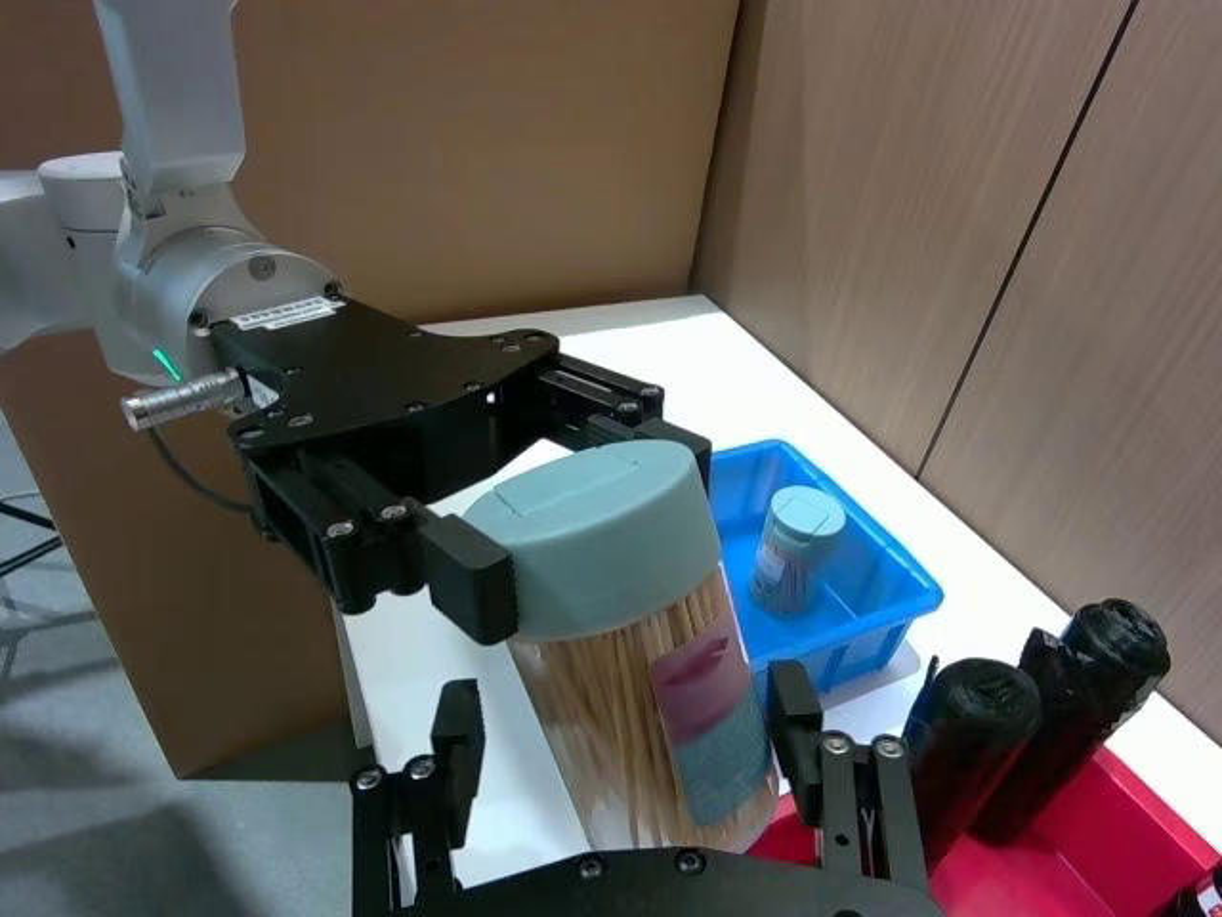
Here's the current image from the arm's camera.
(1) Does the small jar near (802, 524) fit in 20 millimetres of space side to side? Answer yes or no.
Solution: No
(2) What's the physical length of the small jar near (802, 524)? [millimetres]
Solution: It's 92 millimetres long.
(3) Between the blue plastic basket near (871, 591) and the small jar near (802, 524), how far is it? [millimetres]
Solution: It's about 79 millimetres.
